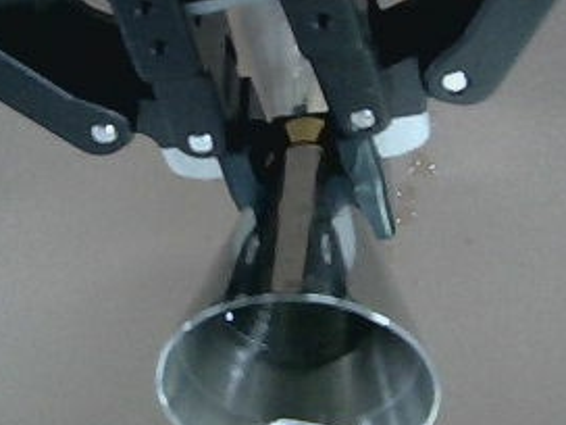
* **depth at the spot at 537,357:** 14.2 in.
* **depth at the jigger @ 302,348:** 7.7 in.
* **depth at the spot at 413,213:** 13.7 in.
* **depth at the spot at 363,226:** 7.7 in.
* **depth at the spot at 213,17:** 7.3 in.
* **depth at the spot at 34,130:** 13.6 in.
